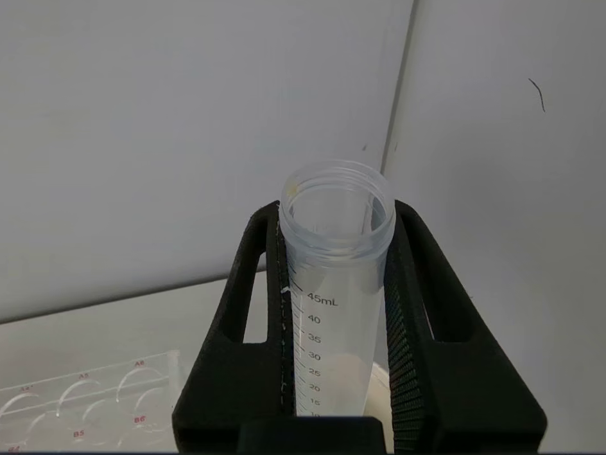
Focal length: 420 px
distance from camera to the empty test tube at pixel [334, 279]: 150 millimetres.
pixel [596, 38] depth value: 156 millimetres.
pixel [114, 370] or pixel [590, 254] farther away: Pixel [114, 370].
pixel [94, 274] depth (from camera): 372 millimetres.
